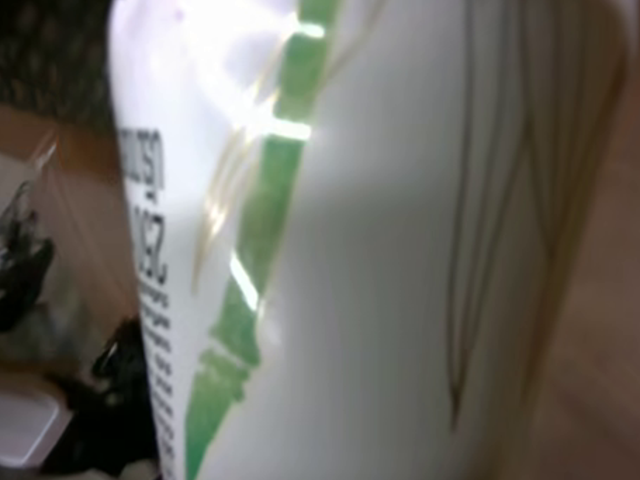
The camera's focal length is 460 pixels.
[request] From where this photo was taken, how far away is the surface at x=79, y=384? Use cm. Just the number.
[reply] 42.2
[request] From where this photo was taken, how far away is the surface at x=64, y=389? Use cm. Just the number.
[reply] 40.5
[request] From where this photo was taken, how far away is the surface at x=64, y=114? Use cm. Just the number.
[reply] 51.3
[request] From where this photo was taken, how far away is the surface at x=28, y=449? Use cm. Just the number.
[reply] 38.3
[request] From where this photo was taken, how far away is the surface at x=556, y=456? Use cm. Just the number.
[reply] 33.8
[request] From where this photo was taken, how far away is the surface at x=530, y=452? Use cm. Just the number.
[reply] 34.6
